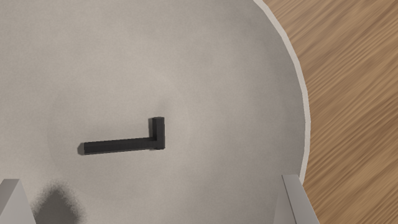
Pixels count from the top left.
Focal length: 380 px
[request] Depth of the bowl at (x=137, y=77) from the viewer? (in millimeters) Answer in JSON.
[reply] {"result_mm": 195}
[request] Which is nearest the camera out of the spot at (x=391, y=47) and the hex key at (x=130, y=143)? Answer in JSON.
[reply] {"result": "hex key at (x=130, y=143)"}
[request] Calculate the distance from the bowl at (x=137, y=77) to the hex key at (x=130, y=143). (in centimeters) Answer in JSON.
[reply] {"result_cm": 3}
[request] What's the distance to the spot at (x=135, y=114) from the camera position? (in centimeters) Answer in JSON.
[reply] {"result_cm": 20}
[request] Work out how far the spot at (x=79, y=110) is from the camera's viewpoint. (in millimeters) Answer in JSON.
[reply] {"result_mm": 188}
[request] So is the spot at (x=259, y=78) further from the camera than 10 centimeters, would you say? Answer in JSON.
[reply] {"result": true}
